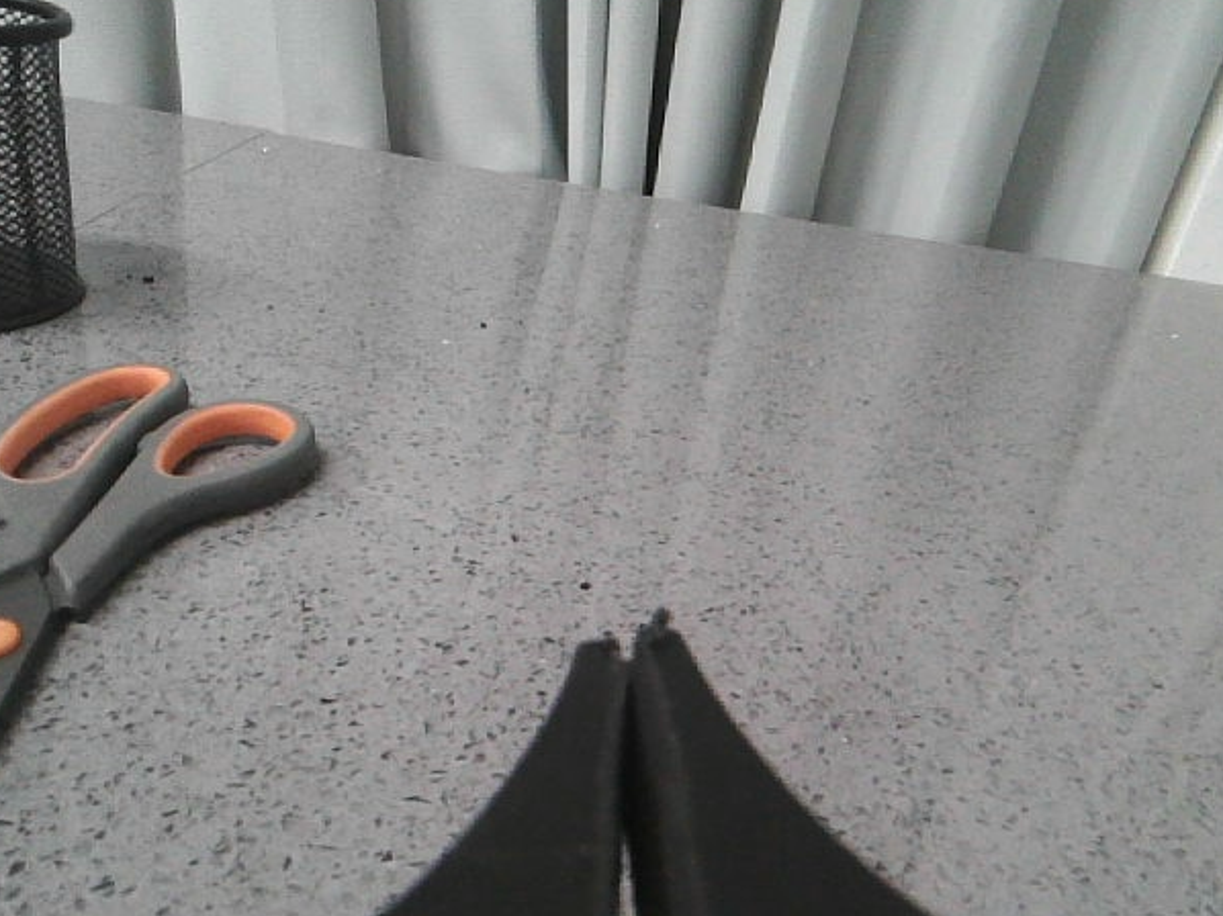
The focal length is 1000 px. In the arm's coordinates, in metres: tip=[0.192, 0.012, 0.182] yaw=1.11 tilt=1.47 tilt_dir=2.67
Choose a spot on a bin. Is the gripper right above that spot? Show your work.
Bin: pixel (15, 164)
Where the gripper would land: below the picture
Error right in the picture ≈ -0.197 m
Error up in the picture ≈ 0.245 m
Picture right, in the arm's axes = (cos(yaw), sin(yaw)) = (cos(1.11), sin(1.11)) = (0.445, 0.896)
Picture up, in the arm's axes = (-sin(yaw), cos(yaw)) = (-0.896, 0.445)
Move = error right * picture right + error up * picture up = -0.197 * (0.445, 0.896) + 0.245 * (-0.896, 0.445) = (-0.307, -0.067) m
New position = tip + move = (0.192, 0.012) + (-0.307, -0.067) = (-0.115, -0.055) m
Distance to move = sqrt((-0.307)^2 + (-0.067)^2) = 0.314 m
Lined up (within 0.02 m)? 0.314 >= 0.02, so no
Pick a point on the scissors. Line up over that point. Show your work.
Scissors: pixel (105, 481)
Where the gripper would land: below the picture
Error right in the picture ≈ -0.126 m
Error up in the picture ≈ 0.135 m
Picture right, in the arm's axes = (cos(yaw), sin(yaw)) = (cos(1.11), sin(1.11)) = (0.445, 0.896)
Picture up, in the arm's axes = (-sin(yaw), cos(yaw)) = (-0.896, 0.445)
Move = error right * picture right + error up * picture up = -0.126 * (0.445, 0.896) + 0.135 * (-0.896, 0.445) = (-0.177, -0.053) m
New position = tip + move = (0.192, 0.012) + (-0.177, -0.053) = (0.015, -0.041) m
Distance to move = sqrt((-0.177)^2 + (-0.053)^2) = 0.185 m
Lined up to begin with (within 0.02 m)? 0.185 >= 0.02, so no
